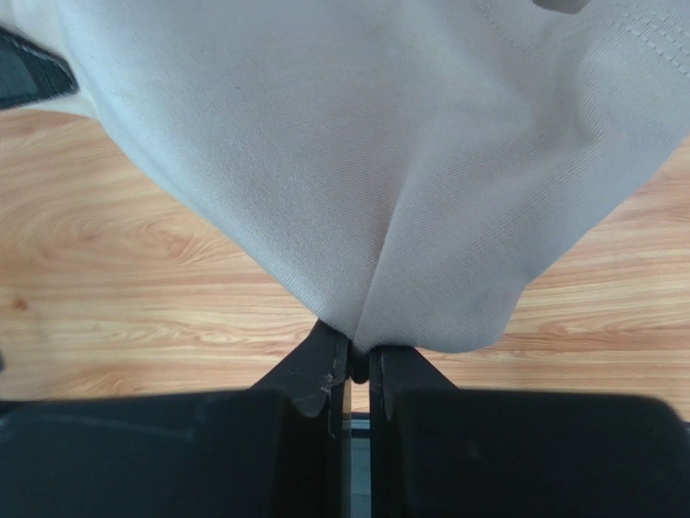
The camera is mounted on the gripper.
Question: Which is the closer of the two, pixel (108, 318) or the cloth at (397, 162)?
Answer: cloth at (397, 162)

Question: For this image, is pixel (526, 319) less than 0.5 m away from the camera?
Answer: Yes.

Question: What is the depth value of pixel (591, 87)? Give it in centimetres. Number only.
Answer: 13.1

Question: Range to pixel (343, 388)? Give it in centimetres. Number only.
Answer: 8.2

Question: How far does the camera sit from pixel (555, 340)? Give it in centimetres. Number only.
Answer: 29.7

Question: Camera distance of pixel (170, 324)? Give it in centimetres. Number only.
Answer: 39.5

